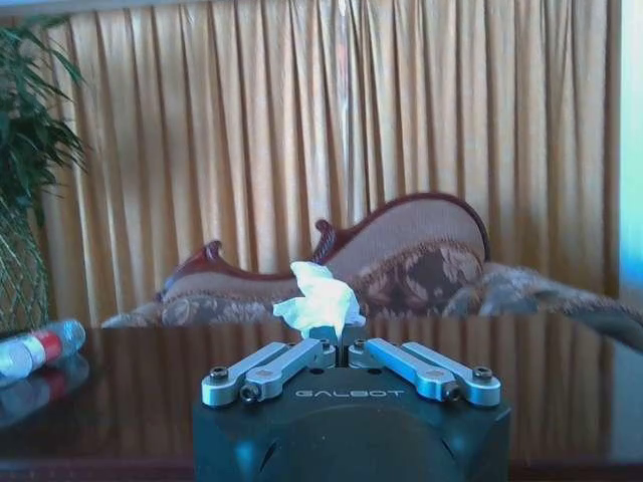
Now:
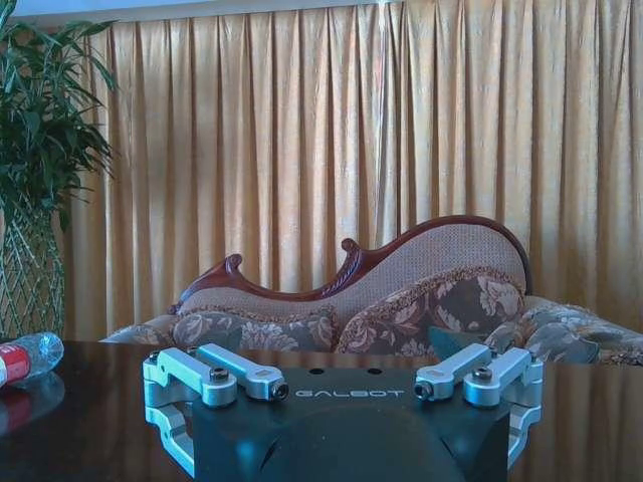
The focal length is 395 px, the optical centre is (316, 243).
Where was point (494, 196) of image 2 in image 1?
[455, 172]
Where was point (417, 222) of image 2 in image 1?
[385, 200]
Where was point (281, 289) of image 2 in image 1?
[260, 271]
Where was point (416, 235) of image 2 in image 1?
[384, 213]
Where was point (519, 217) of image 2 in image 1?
[478, 190]
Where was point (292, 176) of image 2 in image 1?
[264, 161]
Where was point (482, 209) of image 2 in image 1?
[444, 185]
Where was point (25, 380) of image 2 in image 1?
[57, 359]
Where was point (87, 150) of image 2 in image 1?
[57, 145]
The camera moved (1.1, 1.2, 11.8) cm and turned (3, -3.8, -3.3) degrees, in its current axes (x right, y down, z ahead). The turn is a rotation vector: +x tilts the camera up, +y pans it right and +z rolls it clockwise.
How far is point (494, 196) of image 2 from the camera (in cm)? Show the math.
Match in image 1: (455, 172)
Lens distortion: small
With the camera's turn undone = (455, 172) rotated by (-3, 3.8, 3.3) degrees = (487, 201)
Shift in x = 487 − 494 = -7 px, too small to triangulate
Depth by eye ≈ 230.8 cm
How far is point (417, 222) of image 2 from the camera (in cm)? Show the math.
Match in image 1: (385, 200)
Lens distortion: small
With the camera's turn undone = (385, 200) rotated by (-3, 3.8, 3.3) degrees = (414, 225)
Shift in x = 414 − 417 = -3 px, too small to triangulate
Depth by eye ≈ 235.8 cm
